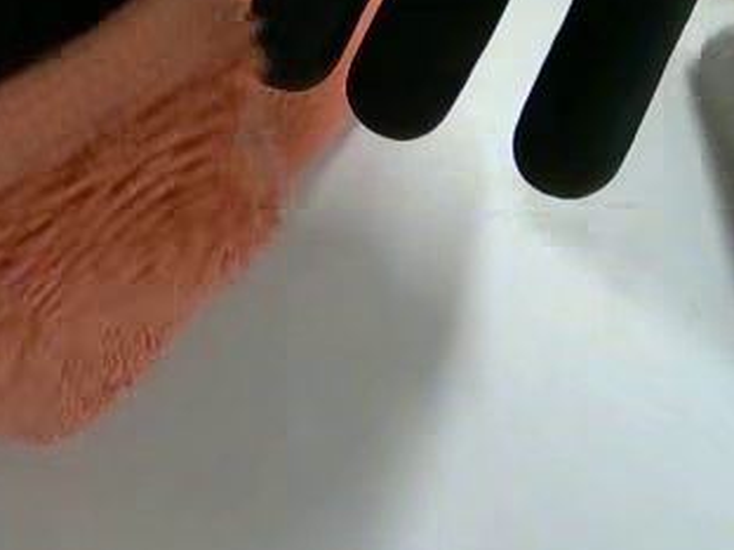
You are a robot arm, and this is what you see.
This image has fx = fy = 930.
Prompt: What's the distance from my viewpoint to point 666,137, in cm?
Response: 33.7 cm

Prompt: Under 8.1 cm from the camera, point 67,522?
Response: No

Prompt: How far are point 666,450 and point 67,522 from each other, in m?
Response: 0.146 m

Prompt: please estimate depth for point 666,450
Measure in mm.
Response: 236 mm

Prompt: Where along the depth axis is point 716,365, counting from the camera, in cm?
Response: 26.5 cm

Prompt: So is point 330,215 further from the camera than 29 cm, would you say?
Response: No

